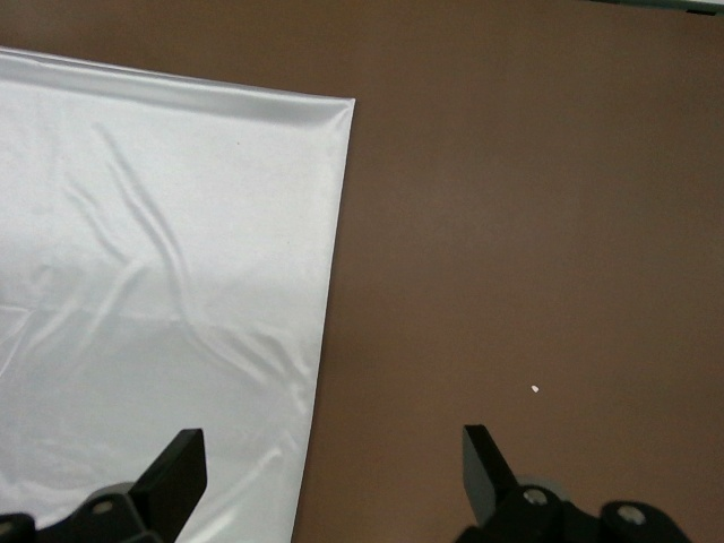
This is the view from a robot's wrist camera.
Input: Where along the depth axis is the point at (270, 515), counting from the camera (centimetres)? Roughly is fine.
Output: Approx. 62 centimetres.
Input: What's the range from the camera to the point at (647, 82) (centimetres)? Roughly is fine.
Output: Approx. 58 centimetres.
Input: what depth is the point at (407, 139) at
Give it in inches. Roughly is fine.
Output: Approx. 23 inches.
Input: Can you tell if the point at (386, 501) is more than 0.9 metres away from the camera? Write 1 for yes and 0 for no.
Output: 0
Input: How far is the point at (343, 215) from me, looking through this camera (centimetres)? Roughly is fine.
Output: Approx. 60 centimetres.
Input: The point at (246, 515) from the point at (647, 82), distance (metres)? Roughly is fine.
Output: Approx. 0.82 metres.
